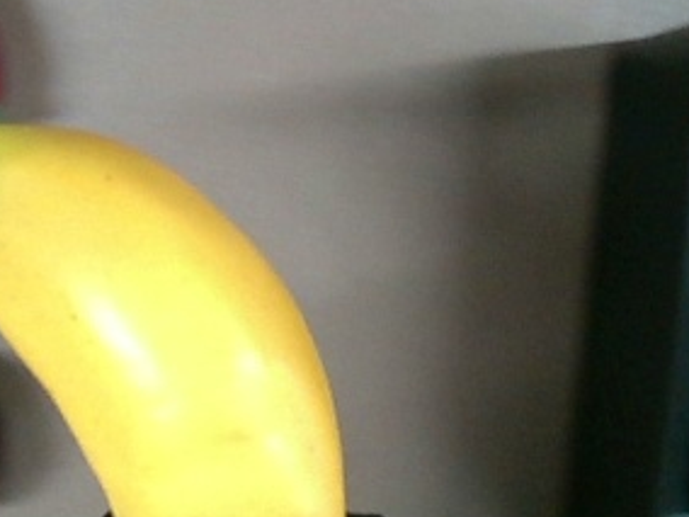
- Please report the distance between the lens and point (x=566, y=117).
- Roughly 344 millimeters from the viewpoint.
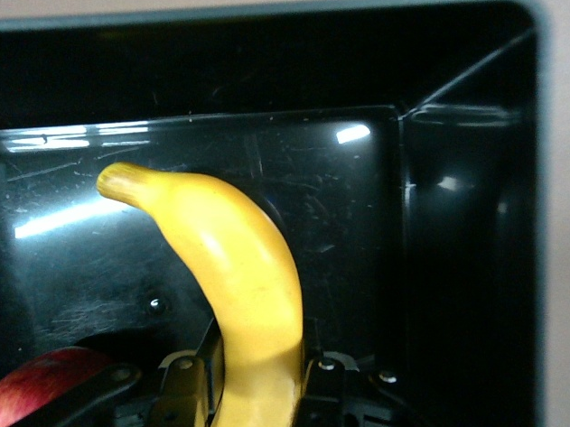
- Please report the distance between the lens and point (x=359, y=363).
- Roughly 211 millimeters from the viewpoint.
